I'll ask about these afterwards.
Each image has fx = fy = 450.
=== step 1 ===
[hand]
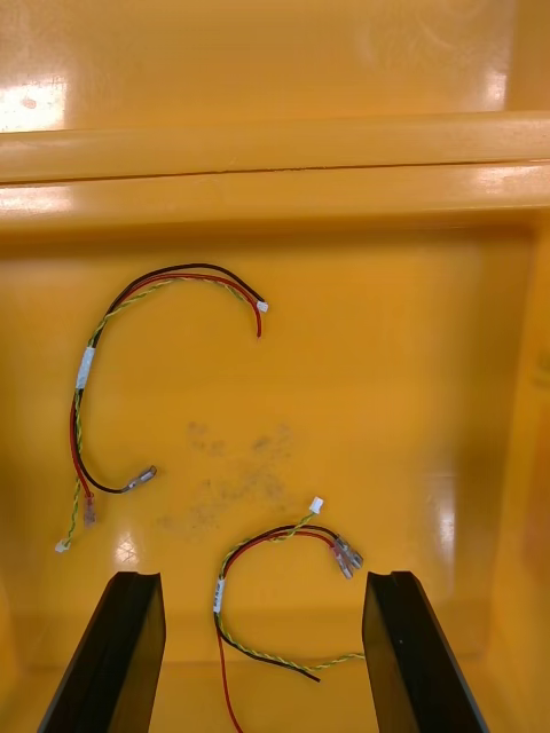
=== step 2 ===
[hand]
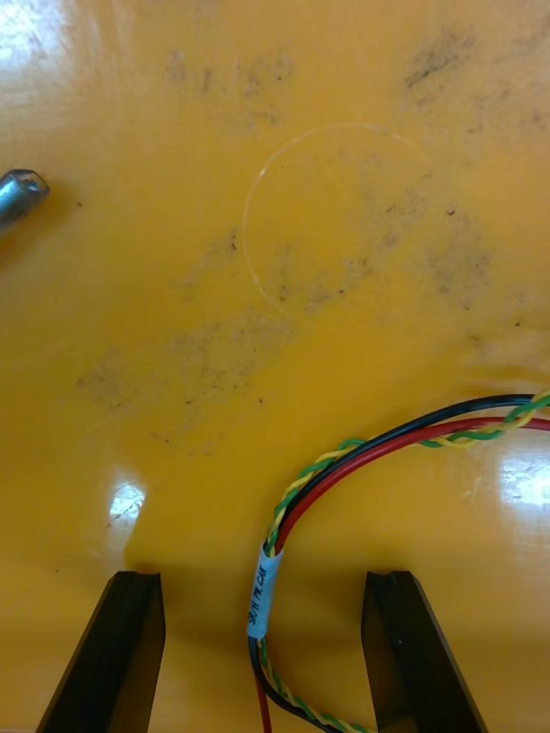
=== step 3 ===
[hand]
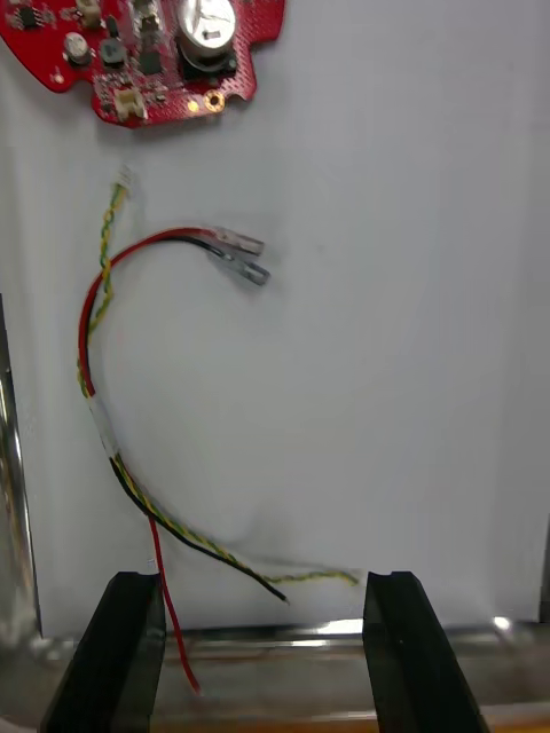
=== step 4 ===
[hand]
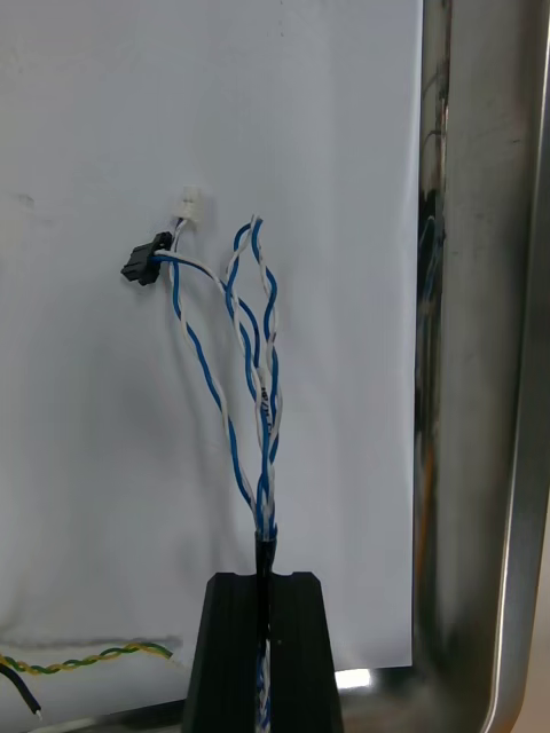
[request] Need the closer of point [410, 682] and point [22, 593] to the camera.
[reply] Point [22, 593].
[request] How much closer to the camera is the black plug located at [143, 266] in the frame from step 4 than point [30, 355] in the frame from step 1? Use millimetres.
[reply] 126 mm.
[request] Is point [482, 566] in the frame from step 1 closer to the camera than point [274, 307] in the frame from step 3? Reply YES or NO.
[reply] NO.
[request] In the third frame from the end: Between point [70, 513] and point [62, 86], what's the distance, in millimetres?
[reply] 81 mm.
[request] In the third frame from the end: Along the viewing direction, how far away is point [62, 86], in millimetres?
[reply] 66 mm.
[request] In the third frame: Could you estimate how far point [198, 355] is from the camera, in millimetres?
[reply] 166 mm.
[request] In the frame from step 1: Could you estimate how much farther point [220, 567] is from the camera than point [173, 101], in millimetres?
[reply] 69 mm.
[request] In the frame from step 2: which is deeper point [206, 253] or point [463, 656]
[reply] Point [463, 656].
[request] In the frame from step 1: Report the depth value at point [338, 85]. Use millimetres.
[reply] 200 mm.
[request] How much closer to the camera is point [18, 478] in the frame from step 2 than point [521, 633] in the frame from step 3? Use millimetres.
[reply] 100 mm.
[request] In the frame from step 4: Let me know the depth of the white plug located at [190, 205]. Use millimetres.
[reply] 111 mm.
